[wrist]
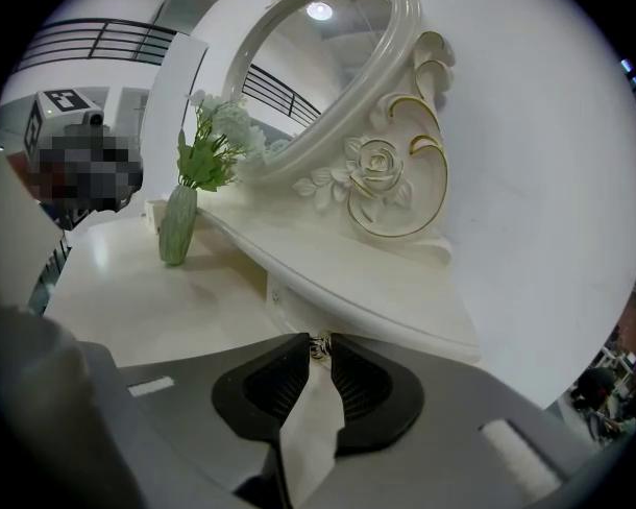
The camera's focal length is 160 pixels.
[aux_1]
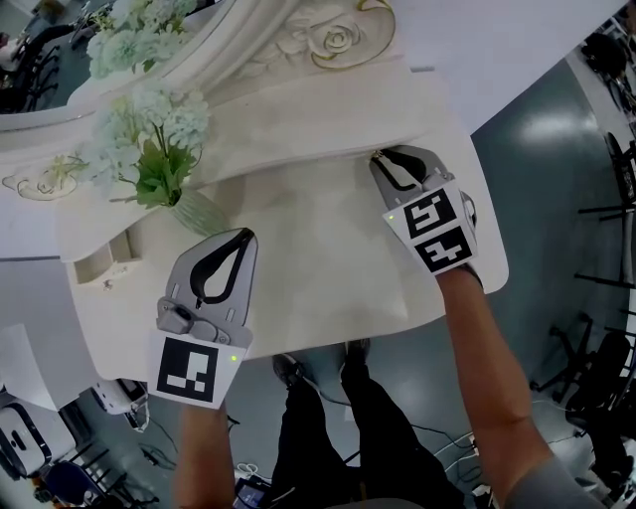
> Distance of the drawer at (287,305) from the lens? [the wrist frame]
From the lens, the drawer at (287,305) is about 14.8 cm away.
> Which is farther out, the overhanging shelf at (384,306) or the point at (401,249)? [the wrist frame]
Depth comparison of the overhanging shelf at (384,306) and the point at (401,249): the farther is the point at (401,249).
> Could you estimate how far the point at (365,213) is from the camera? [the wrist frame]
The camera sees the point at (365,213) at a depth of 19.5 cm.
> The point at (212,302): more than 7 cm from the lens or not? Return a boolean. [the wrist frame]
true
